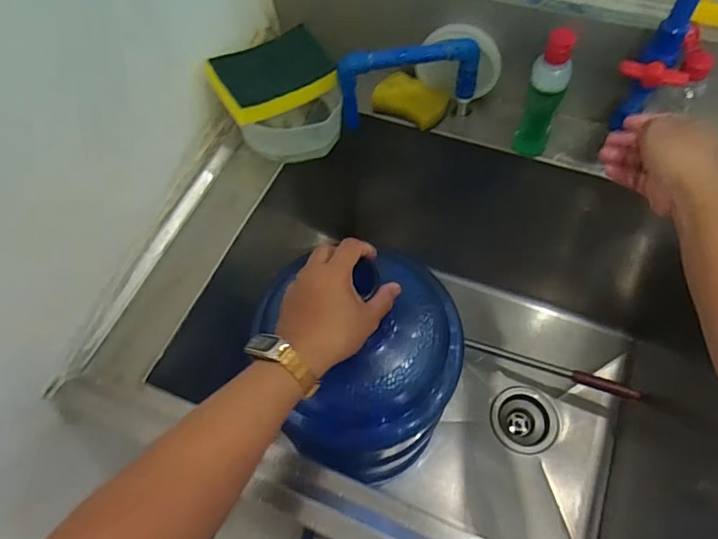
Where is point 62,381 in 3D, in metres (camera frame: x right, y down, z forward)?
(-0.321, 0.121, 0.530)

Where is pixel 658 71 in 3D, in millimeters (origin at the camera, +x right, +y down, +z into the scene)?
(309, -205, 504)

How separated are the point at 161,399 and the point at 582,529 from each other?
0.675 meters

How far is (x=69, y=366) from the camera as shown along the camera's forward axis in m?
0.536

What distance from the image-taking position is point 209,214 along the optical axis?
0.640m

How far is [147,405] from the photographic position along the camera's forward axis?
1.692 ft

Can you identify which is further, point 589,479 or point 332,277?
point 589,479

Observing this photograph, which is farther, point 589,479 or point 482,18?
point 589,479

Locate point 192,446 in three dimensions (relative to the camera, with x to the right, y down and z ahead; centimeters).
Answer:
(-11.2, 12.0, 33.0)

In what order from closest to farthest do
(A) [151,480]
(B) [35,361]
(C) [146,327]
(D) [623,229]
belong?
(A) [151,480] < (B) [35,361] < (C) [146,327] < (D) [623,229]

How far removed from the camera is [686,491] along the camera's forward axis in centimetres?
68.6

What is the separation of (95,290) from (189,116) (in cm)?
26.4

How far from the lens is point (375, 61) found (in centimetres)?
60.6

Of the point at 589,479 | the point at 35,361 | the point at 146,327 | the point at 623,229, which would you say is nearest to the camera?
the point at 35,361

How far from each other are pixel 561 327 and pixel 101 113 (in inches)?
32.23

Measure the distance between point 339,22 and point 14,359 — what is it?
0.576m

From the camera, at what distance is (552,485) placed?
817 mm

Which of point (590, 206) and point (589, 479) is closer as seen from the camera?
point (589, 479)

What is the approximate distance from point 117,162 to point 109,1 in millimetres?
169

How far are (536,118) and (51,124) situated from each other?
0.527 metres

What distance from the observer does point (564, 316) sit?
0.944 meters

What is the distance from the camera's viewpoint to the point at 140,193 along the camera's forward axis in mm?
598

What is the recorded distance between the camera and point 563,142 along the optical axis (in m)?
0.687
